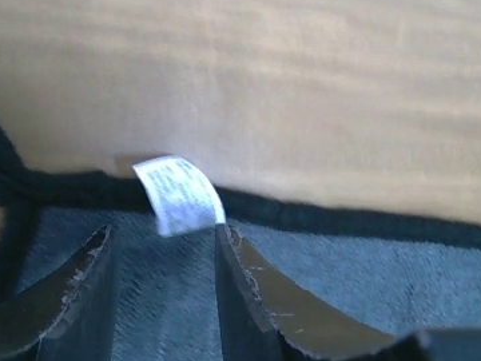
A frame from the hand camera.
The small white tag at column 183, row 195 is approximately 0.019m in width.
